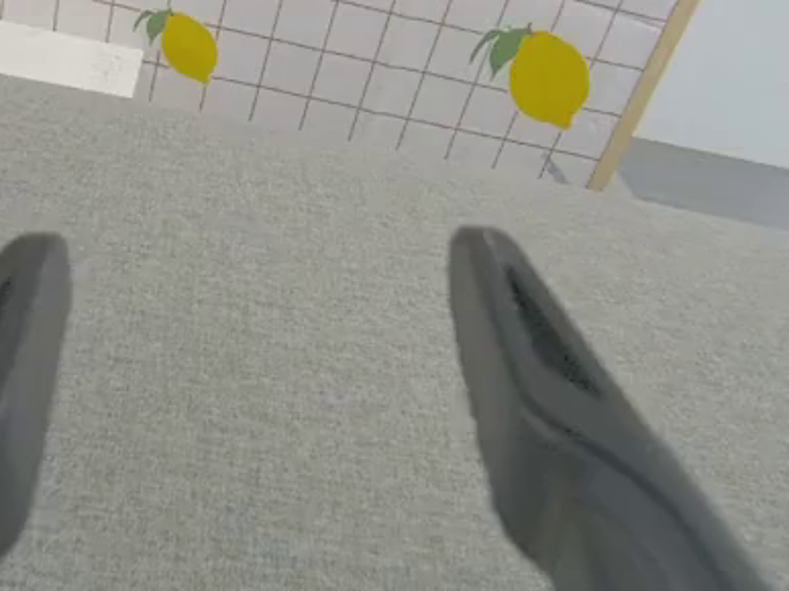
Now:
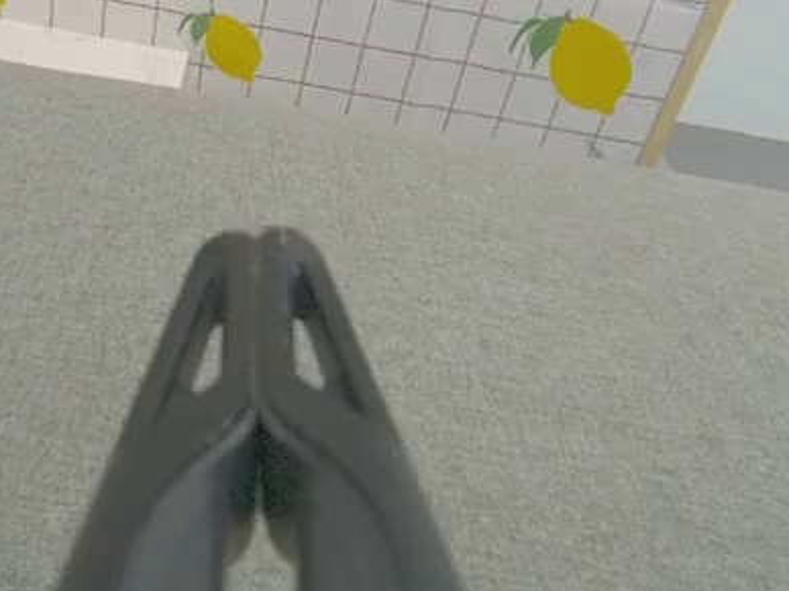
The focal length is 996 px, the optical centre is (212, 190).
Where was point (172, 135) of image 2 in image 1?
[131, 153]
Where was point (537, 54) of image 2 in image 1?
[497, 65]
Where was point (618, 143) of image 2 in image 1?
[574, 158]
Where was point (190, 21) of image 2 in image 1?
[146, 18]
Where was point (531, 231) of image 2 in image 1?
hidden
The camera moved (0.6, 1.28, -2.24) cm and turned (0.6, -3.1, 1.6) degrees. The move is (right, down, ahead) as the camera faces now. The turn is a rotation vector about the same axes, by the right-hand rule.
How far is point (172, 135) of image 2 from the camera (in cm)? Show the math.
In image 1: (131, 153)
Lens distortion: small
Corrected for the turn = (131, 153) rotated by (-0.6, 3.1, -1.6) degrees = (184, 165)
Disparity in y = 165 - 135 = 30 px
Pixels from centre = 165 - 190 = -25 px
Depth = (focal length · move down - pixels from centre · move ahead) / disparity = (996 · 1.28 - (-25) · (-2.24)) / 30 = (1274.88 - 56) / 30 = 1218.88 / 30 = 40.6 cm
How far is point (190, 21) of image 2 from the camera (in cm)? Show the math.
In image 1: (146, 18)
Lens distortion: small
Corrected for the turn = (146, 18) rotated by (-0.6, 3.1, -1.6) degrees = (195, 30)
Disparity in y = 30 - 21 = 9 px, too small to triangulate
Depth by eye ≈ 94.0 cm
